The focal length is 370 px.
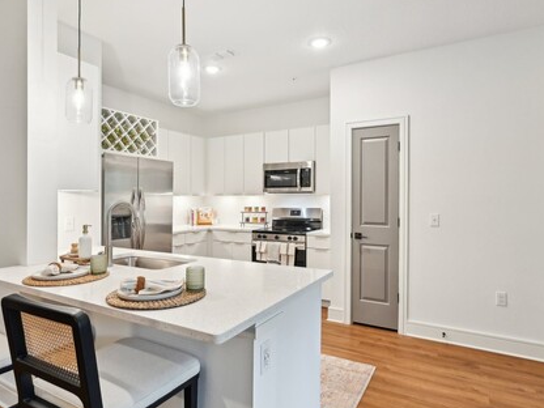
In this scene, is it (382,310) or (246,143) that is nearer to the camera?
(382,310)

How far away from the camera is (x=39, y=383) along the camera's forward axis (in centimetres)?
127

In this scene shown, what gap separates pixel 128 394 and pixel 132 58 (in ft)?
10.7

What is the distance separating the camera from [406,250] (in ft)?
11.9

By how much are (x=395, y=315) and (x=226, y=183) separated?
9.83 ft

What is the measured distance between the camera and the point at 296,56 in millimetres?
3663

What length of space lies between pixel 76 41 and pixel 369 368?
3.48 meters

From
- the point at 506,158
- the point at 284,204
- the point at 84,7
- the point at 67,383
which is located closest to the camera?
the point at 67,383

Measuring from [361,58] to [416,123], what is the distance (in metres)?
0.84

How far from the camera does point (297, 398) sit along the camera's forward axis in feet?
5.93

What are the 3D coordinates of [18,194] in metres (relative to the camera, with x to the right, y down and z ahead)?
(-1.61, -0.06, 2.27)

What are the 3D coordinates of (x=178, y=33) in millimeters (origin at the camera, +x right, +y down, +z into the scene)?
(-799, -1446, 3096)

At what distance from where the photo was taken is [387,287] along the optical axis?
377cm

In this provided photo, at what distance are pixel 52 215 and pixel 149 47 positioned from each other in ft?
5.97

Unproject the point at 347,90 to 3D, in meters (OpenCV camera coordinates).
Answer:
(0.77, -1.18, 3.91)

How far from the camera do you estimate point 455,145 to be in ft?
11.2

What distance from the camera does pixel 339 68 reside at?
393cm

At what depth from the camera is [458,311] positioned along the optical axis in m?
3.44

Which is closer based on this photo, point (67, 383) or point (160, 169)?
point (67, 383)

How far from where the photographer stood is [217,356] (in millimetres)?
1477

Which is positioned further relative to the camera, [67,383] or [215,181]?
[215,181]

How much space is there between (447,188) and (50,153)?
3.25 metres

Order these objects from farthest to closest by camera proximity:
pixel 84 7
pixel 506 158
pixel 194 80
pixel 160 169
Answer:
pixel 160 169 > pixel 506 158 > pixel 84 7 > pixel 194 80
